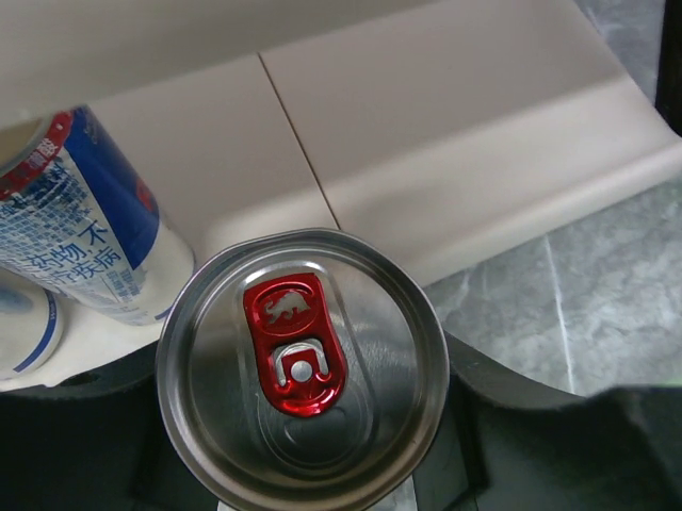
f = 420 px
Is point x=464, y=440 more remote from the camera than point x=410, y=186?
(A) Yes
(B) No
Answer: B
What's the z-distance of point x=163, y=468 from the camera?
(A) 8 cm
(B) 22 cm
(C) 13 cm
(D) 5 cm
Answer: A
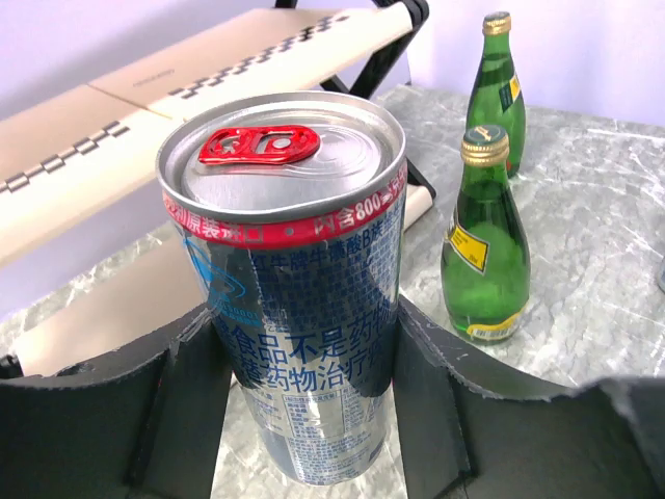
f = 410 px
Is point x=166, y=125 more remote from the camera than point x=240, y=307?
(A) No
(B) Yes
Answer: B
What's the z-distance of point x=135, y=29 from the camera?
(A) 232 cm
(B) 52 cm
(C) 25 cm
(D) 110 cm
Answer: B
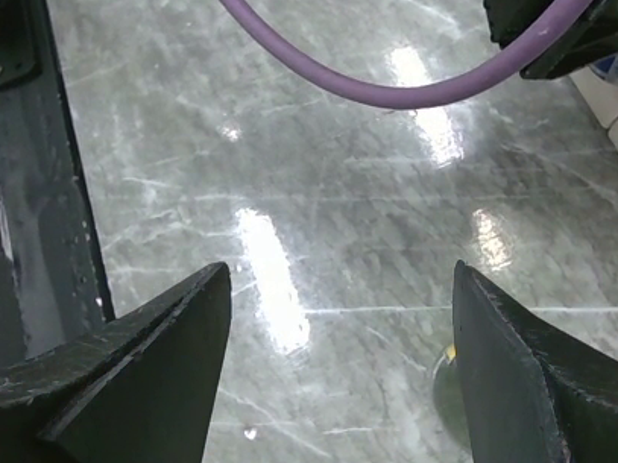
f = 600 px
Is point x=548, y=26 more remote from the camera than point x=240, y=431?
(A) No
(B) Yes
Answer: A
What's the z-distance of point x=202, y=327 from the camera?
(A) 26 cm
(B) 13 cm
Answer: B
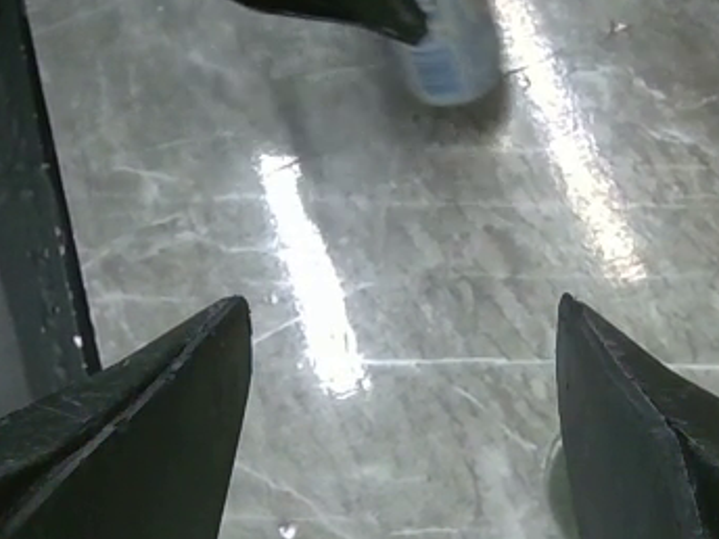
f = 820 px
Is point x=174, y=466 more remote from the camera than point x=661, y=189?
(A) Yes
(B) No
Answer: B
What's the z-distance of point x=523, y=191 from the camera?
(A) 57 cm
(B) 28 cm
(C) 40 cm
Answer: C
